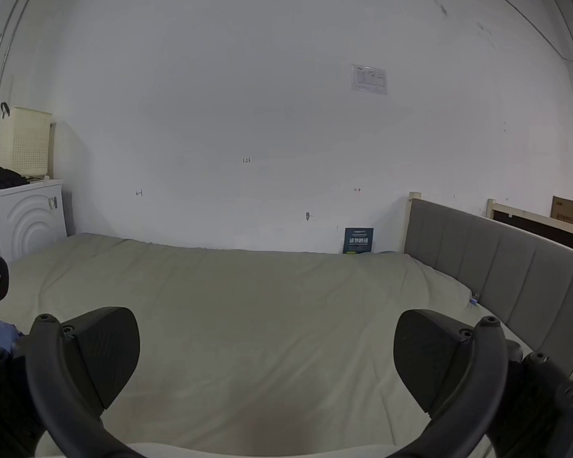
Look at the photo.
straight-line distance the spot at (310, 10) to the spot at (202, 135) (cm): 101.3
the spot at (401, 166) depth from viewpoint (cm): 119.3
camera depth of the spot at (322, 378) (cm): 43.9
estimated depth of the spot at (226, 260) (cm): 101.3
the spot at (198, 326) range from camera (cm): 56.7
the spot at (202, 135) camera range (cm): 108.4
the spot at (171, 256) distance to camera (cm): 99.0
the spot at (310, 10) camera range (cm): 91.3
